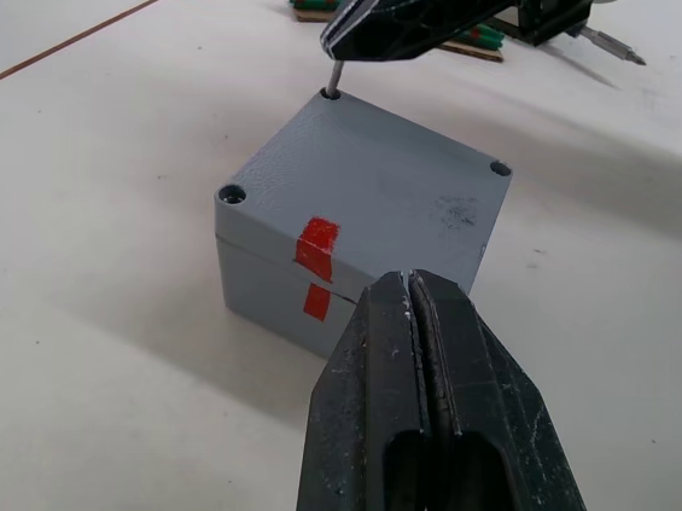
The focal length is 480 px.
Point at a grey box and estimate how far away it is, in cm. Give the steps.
Pixel: (411, 197)
Opposite edges: (232, 179), (471, 284)
Size in pixels = √((471 − 232)² + (284 − 179)²) = 261 px
Actual size ≈ 7.4 cm
Depth = focal length × actual size / size in pixels = 480 × 7.4 / 261 = 13.6 cm
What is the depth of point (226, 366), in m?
0.16
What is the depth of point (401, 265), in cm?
13.1
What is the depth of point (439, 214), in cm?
14.6
